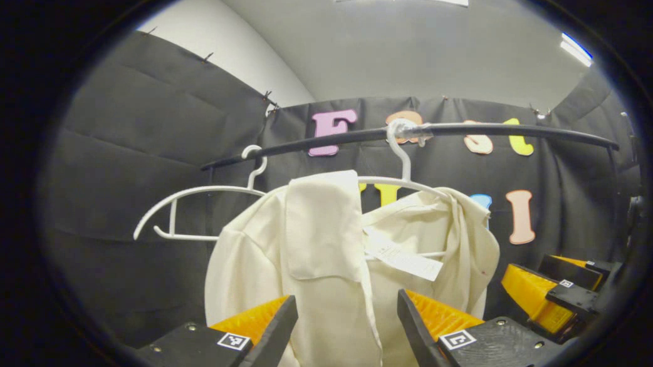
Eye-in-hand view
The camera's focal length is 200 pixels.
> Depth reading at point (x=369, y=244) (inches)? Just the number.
9.3
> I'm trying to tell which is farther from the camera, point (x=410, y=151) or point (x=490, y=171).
point (x=410, y=151)
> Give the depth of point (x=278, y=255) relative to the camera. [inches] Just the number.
6.7
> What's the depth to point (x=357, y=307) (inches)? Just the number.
6.3
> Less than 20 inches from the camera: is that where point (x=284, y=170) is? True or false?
false
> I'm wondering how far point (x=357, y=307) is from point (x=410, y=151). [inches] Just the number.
35.3
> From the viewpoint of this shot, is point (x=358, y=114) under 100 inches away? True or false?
true
